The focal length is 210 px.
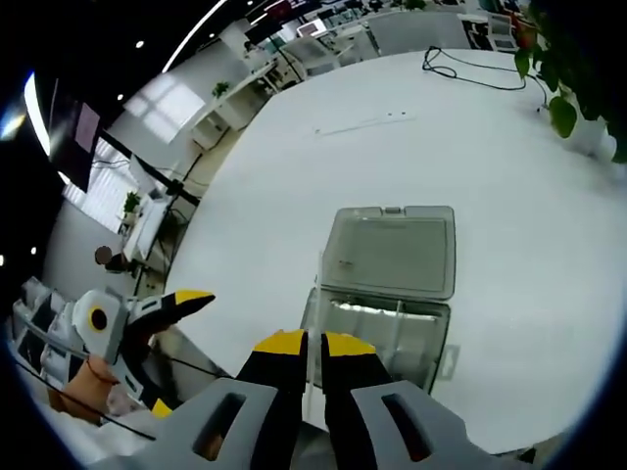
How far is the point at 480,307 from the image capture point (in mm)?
168

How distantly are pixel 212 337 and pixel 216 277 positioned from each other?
136 millimetres

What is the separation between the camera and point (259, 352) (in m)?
0.077

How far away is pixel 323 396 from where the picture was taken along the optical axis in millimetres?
211

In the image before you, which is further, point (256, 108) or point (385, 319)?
point (256, 108)

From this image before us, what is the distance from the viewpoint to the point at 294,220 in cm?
37.7

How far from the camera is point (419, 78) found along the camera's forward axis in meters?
0.405

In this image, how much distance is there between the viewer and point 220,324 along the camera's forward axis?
357mm

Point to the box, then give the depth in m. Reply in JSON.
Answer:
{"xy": [393, 257], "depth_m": 0.229}

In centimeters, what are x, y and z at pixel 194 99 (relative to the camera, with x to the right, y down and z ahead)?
(-293.4, -346.2, 359.0)

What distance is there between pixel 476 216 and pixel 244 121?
3797mm

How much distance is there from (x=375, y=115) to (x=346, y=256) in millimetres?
364

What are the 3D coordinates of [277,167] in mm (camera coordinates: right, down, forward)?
(-92, -184, 499)

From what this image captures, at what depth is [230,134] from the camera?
11.747 ft

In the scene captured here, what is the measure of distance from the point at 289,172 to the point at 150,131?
4.955m

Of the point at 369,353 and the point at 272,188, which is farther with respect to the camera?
the point at 272,188

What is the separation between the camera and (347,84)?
0.574 meters

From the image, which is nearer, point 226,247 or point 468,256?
point 468,256
